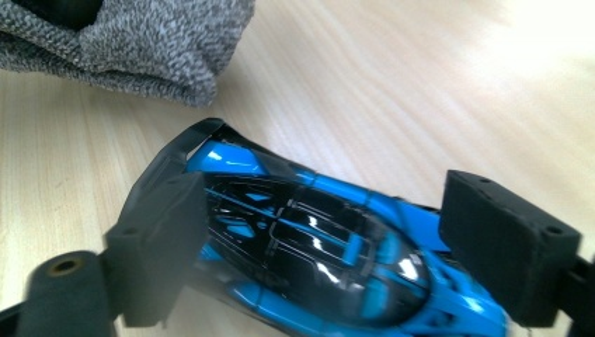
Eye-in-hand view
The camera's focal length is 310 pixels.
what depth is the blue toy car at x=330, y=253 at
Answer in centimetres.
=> 10.7
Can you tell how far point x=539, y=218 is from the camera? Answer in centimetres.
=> 6.4
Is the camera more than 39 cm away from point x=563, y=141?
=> No
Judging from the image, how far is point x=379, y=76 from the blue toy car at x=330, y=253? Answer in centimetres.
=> 13.6
